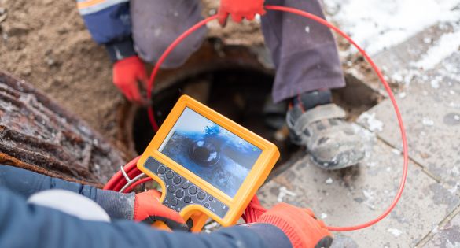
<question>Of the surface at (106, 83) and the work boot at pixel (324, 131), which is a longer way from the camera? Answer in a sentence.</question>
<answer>Between the surface at (106, 83) and the work boot at pixel (324, 131), the more distant from the lens is the surface at (106, 83).</answer>
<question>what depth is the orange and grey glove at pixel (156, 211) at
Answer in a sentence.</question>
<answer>The orange and grey glove at pixel (156, 211) sits 105.2 centimeters from the camera.</answer>
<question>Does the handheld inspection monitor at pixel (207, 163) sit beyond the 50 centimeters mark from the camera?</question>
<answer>Yep.</answer>
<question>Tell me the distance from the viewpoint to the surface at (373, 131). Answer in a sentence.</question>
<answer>In camera coordinates, the surface at (373, 131) has a depth of 137.8 centimeters.</answer>
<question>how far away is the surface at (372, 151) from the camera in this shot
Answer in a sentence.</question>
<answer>The surface at (372, 151) is at a depth of 134.3 centimeters.</answer>
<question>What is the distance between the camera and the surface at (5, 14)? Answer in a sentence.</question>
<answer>The surface at (5, 14) has a depth from the camera of 164.3 centimeters.</answer>
